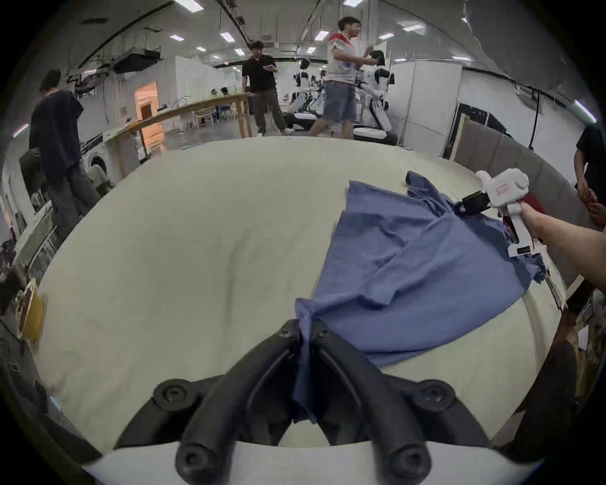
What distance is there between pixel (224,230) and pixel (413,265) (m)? About 0.286 m.
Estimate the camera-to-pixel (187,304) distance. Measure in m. It's about 0.178 m away.
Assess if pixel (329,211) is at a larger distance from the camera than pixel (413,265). yes
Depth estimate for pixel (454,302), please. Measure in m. Estimated at 0.171 m.
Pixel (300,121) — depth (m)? Around 2.975 m.
